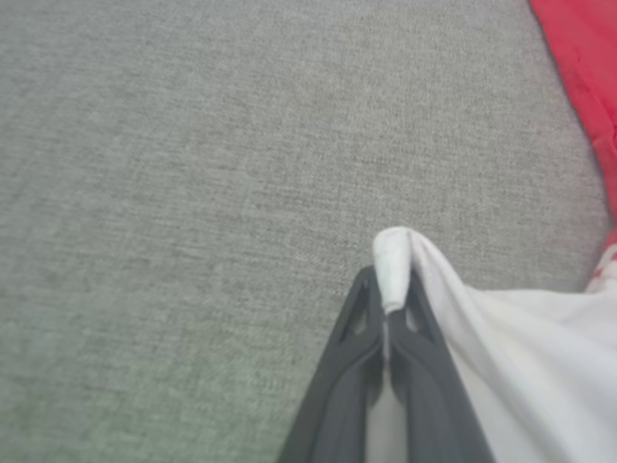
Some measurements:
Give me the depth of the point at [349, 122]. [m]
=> 0.14 metres
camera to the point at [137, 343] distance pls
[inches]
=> 4 inches
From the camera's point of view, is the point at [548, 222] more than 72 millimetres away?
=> yes
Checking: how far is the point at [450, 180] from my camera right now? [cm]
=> 12 centimetres
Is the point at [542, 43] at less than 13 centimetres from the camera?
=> no
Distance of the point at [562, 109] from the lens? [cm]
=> 14 centimetres
